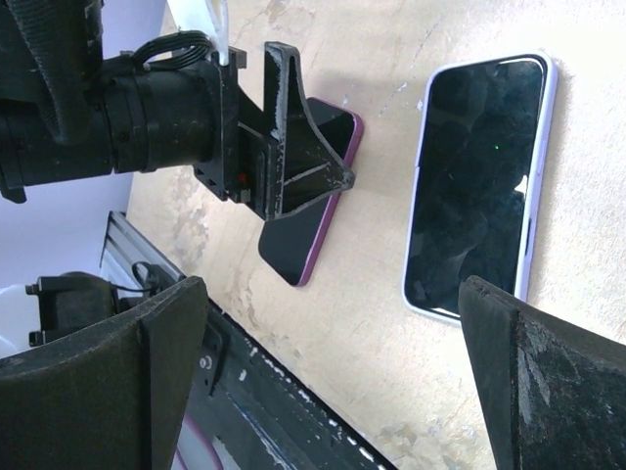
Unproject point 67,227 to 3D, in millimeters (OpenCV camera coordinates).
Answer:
(-371, -11, 664)

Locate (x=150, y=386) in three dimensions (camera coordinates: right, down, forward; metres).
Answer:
(-0.040, 0.037, 0.105)

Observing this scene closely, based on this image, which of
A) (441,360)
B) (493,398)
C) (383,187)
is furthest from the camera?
(383,187)

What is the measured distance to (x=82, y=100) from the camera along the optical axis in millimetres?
196

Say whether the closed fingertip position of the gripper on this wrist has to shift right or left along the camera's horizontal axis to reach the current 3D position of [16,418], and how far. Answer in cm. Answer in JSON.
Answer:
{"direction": "left", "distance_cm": 5.0}

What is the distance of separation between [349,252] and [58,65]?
0.686 feet

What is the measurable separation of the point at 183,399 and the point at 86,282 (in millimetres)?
334

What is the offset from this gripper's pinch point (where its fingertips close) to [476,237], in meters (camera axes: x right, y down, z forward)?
(0.084, -0.016, 0.081)

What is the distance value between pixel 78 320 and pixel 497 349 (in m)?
0.386

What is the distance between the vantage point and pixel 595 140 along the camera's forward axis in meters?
0.200

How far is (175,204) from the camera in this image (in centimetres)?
54.2

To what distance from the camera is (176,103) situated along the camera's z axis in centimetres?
23.0

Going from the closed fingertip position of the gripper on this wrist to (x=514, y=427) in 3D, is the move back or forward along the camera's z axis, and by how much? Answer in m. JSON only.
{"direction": "back", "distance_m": 0.049}

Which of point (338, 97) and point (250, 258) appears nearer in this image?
point (338, 97)

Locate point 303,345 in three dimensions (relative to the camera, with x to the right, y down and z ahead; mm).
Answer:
(-7, 91, 350)

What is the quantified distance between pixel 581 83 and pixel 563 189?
54 mm

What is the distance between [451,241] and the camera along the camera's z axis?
24.2cm

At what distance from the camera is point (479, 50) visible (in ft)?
0.818

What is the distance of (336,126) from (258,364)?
22.1cm

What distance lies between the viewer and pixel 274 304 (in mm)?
382

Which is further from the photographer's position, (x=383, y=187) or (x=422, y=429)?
(x=383, y=187)

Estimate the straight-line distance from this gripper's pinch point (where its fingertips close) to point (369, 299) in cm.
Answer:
15.8

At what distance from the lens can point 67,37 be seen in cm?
17.0

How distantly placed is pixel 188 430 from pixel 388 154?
1.219ft

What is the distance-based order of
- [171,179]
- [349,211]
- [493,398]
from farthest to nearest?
[171,179], [349,211], [493,398]

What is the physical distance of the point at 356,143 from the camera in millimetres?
316

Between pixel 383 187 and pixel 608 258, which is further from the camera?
pixel 383 187
